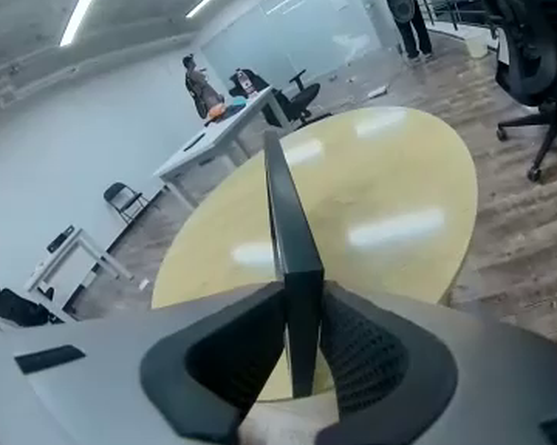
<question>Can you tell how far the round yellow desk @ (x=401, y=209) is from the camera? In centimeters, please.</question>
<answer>roughly 24.6 centimeters</answer>
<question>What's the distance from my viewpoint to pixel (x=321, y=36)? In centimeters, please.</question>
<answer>roughly 410.9 centimeters</answer>
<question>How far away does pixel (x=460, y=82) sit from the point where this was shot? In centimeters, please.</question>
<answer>roughly 145.7 centimeters</answer>
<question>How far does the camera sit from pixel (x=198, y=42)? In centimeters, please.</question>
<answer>roughly 499.7 centimeters</answer>
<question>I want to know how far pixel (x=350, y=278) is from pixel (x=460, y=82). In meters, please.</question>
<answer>roughly 2.326 meters</answer>
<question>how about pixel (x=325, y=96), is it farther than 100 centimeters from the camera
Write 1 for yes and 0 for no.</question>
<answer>1</answer>
